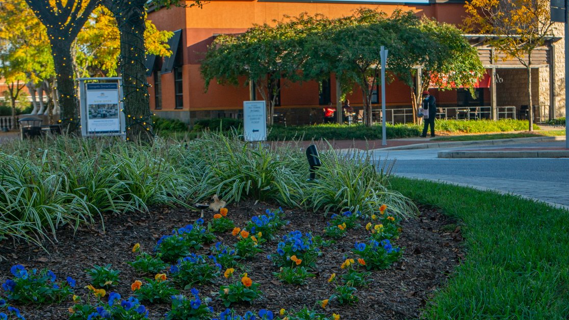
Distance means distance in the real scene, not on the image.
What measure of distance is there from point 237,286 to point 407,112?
32.9 metres

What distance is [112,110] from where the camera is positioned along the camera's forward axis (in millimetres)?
16526

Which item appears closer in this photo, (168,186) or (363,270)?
(363,270)

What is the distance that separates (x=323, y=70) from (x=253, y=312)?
77.1 feet

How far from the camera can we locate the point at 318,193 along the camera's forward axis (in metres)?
6.94

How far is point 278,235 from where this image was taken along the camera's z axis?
5697 mm

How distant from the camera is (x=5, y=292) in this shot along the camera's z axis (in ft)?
13.2

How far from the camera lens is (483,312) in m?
3.93

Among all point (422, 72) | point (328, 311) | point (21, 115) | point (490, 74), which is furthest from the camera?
point (21, 115)

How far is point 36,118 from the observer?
36856 mm

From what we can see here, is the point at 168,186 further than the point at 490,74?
No

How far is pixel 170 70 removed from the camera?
33723mm

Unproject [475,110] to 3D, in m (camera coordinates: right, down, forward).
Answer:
(9.68, -2.52, 36.97)

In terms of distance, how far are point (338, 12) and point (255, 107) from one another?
53.8 ft

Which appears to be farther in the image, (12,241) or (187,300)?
(12,241)

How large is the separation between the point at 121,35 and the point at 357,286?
826cm

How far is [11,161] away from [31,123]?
3736cm

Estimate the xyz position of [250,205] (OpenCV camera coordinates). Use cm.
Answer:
(-30, 41, 671)

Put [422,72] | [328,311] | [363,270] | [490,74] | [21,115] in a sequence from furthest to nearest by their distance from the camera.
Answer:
1. [21,115]
2. [490,74]
3. [422,72]
4. [363,270]
5. [328,311]

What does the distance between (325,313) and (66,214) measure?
89.8 inches

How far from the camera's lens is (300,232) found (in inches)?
223

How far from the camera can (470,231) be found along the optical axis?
6214 mm

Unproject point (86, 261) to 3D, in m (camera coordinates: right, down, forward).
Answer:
(-1.25, 0.64, 4.75)
